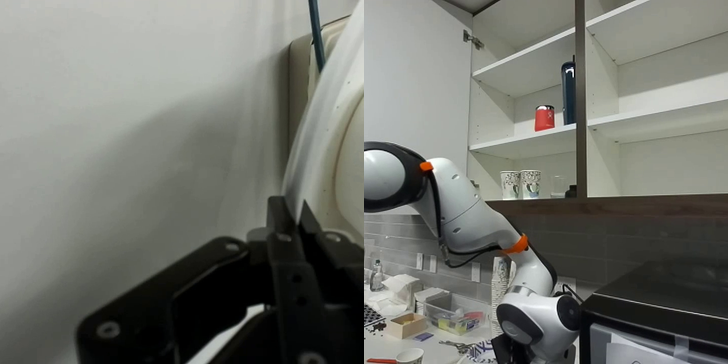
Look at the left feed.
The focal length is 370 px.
* **nearer of the plain white dish near <329, 97> and the point at <125, 324>:** The point at <125, 324>
* **direct distance the point at <245, 131>–the plain white dish near <329, 97>:** 0.255 metres
* **the point at <231, 61> z distance from camera:** 0.359 metres
